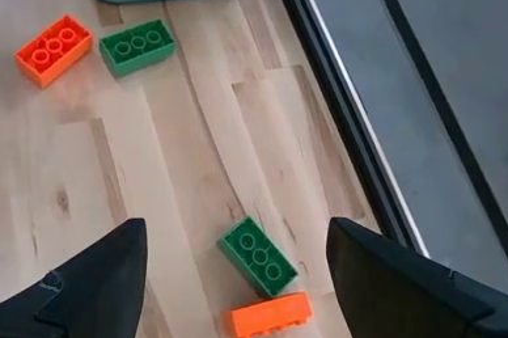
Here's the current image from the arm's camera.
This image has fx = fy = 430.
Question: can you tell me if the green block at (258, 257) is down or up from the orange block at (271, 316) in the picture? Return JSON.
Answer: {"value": "up"}

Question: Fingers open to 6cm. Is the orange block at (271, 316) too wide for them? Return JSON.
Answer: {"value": false}

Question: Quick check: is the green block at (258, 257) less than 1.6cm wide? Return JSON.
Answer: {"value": false}

